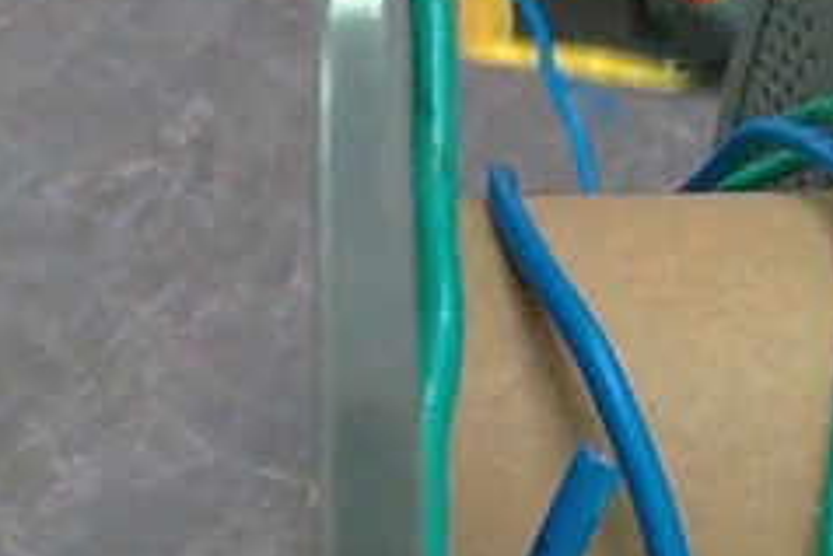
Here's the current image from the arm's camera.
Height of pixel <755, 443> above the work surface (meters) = 0.358
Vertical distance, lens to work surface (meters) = 0.437
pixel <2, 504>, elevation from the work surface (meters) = 0.000
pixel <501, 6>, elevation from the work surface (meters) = 0.195
